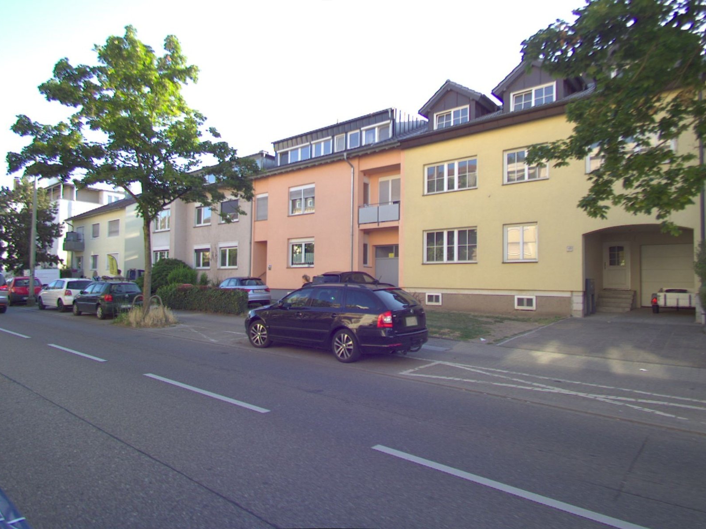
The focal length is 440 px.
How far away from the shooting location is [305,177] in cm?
2509

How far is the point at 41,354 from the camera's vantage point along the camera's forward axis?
810cm

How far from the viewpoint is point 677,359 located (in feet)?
29.2

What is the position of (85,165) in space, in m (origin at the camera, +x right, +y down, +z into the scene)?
(-8.95, -3.22, 14.25)

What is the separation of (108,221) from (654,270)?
43.2 metres

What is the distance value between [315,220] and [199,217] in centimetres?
1400

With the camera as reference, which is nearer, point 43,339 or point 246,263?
point 43,339

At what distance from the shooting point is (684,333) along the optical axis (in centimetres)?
1191

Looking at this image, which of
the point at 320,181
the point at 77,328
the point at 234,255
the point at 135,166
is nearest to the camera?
the point at 77,328

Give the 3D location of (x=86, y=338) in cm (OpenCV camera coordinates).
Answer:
(-647, 176, 1036)

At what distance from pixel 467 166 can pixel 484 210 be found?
7.29 ft

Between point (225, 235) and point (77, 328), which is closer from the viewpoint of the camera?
point (77, 328)

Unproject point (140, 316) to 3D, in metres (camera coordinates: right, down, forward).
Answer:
(-6.97, 1.67, 14.06)

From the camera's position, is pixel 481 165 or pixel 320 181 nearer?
pixel 481 165

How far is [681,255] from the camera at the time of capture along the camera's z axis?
63.5 ft

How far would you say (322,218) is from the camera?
79.2 ft

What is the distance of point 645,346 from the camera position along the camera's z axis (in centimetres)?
1021

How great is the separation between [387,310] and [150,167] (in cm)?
997

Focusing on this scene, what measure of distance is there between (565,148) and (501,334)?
5.65 m

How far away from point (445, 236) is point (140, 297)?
12876mm

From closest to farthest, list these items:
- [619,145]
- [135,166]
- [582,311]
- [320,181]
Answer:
[619,145] → [135,166] → [582,311] → [320,181]

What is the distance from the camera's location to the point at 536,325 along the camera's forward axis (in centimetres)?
1411

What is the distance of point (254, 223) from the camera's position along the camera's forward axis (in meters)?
28.0
